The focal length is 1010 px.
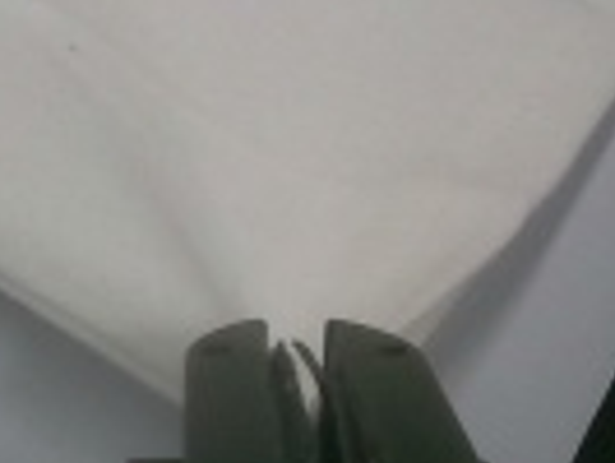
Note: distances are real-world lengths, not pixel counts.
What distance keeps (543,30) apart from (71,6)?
0.276 feet

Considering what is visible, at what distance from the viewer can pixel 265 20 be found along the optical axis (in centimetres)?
17.4

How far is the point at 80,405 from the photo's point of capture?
110 mm

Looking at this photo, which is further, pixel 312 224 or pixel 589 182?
pixel 589 182

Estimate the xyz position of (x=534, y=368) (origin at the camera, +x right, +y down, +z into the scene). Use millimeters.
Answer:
(33, 20, 149)

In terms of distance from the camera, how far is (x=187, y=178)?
5.66 inches

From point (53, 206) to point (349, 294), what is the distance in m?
0.041

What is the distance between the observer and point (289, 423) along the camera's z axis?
0.308 ft

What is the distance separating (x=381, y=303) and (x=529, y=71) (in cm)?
6.6

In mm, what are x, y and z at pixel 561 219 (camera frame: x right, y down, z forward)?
(40, -1, 167)

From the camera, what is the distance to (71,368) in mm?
113

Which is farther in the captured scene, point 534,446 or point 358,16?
point 358,16

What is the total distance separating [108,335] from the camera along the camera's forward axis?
115mm

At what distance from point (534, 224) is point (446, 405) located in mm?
79

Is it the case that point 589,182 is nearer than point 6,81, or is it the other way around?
point 6,81

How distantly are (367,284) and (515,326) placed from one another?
0.027 m

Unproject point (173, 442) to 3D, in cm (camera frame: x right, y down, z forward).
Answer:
(-1.5, 2.4, 11.1)

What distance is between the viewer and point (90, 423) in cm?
10.8

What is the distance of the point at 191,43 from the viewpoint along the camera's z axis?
6.57 inches

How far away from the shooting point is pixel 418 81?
0.573ft

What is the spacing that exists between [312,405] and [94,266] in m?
0.035
